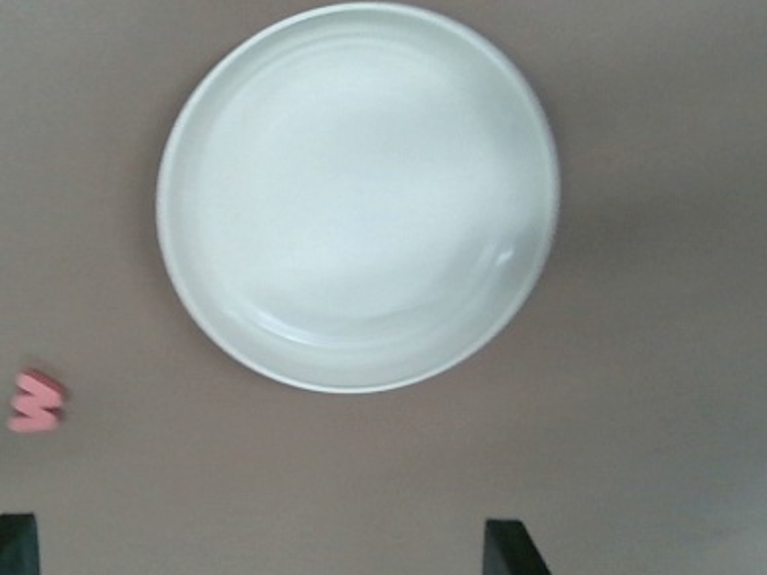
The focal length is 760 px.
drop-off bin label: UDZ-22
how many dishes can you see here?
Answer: there's just one dish.
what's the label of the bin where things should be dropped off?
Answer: it's UDZ-22
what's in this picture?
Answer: a pale plate and a small pink letter-shaped piece sit on a plain brownish-grey surface, with two dark gripper tips at the bottom edge.
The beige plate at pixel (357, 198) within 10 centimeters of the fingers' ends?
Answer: nope
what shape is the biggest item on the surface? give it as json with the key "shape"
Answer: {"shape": "round"}
